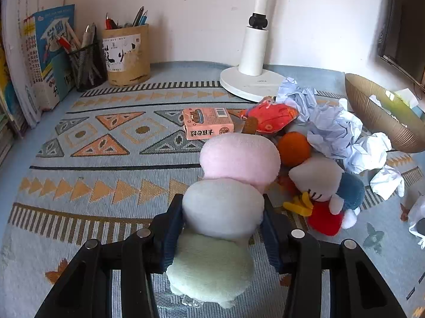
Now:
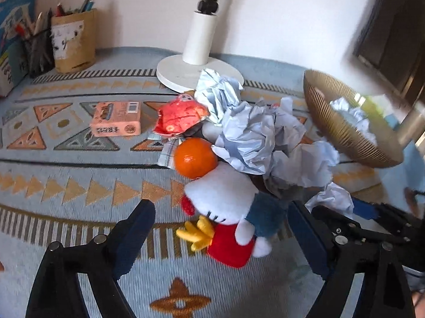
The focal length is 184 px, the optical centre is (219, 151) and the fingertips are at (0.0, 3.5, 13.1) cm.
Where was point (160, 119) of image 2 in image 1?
[248, 122]
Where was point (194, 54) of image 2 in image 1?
[251, 65]
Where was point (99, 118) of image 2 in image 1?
[192, 122]
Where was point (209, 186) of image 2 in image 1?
[309, 168]
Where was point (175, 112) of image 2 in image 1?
[270, 113]
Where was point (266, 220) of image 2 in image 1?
[354, 193]
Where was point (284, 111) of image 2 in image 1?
[343, 110]
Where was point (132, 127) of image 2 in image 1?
[226, 129]
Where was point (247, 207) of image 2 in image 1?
[337, 184]
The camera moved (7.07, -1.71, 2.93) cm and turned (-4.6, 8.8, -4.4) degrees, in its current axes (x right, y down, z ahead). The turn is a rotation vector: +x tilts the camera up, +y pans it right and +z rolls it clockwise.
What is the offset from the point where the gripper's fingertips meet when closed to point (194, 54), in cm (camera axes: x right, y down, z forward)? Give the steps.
Match in image 1: (251, 65)
Lens distortion: too large to triangulate
Depth ≈ 29.1 cm
Right of the camera ≈ -4.5 cm
Down from the camera ≈ -17.3 cm
From the fingertips = (right, down, depth) − fingertips = (-4.5, -17.3, 29.1) − (0.0, 3.5, 13.1) = (-4.5, -20.8, 16.0) cm
Between the fingers? no
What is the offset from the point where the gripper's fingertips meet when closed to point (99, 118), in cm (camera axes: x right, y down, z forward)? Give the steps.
Match in image 1: (192, 122)
Lens distortion: too large to triangulate
Depth ≈ 16.3 cm
Right of the camera ≈ -12.8 cm
Down from the camera ≈ -3.5 cm
From the fingertips = (right, down, depth) − fingertips = (-12.8, -3.5, 16.3) − (0.0, 3.5, 13.1) = (-12.8, -7.0, 3.2) cm
Between the fingers? no
